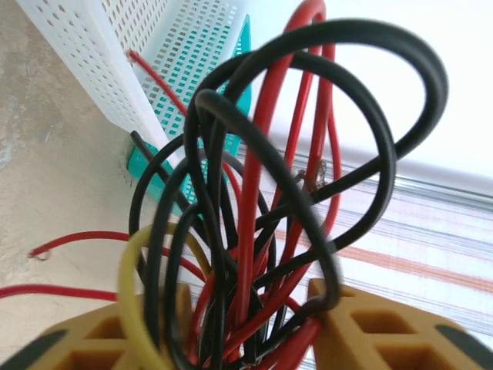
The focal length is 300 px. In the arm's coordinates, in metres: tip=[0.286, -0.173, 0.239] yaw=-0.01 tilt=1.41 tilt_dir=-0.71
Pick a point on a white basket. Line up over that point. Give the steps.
White basket: pixel (79, 44)
Spot straight below the gripper: (230, 289)
Gap right in the picture ≈ 0.147 m, after correcting for the viewing angle (in raw pixels, the point is left of the landing spot)
Gap up in the picture ≈ -0.058 m, after correcting for the viewing angle (in raw pixels, the point is above the landing spot)
Picture right, in the arm's axes = (cos(yaw), sin(yaw)) = (cos(-0.01), sin(-0.01)) = (1.000, -0.010)
Picture up, in the arm's axes = (-sin(yaw), cos(yaw)) = (0.010, 1.000)
Move = gap right × picture right + gap up × picture up = 0.147 × (1.000, -0.010) + (-0.058) × (0.010, 1.000) = (0.146, -0.059) m
Target = tip + move = (0.286, -0.173) + (0.146, -0.059) = (0.432, -0.232) m
Distance to move = √(0.146² + (-0.059)²) = 0.157 m
Lined up to begin with (within 0.02 m)? 0.157 ≥ 0.02, so no
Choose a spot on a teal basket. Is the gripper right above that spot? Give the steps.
Teal basket: pixel (172, 122)
Spot straight below the gripper: (230, 289)
Gap right in the picture ≈ 0.195 m, after correcting for the viewing angle (in raw pixels, the point is left of the landing spot)
Gap up in the picture ≈ -0.214 m, after correcting for the viewing angle (in raw pixels, the point is above the landing spot)
Picture right, in the arm's axes = (cos(yaw), sin(yaw)) = (cos(-0.01), sin(-0.01)) = (1.000, -0.010)
Picture up, in the arm's axes = (-sin(yaw), cos(yaw)) = (0.010, 1.000)
Move = gap right × picture right + gap up × picture up = 0.195 × (1.000, -0.010) + (-0.214) × (0.010, 1.000) = (0.193, -0.216) m
Target = tip + move = (0.286, -0.173) + (0.193, -0.216) = (0.479, -0.389) m
Distance to move = √(0.193² + (-0.216)²) = 0.290 m
Lined up (within 0.02 m)? 0.290 ≥ 0.02, so no
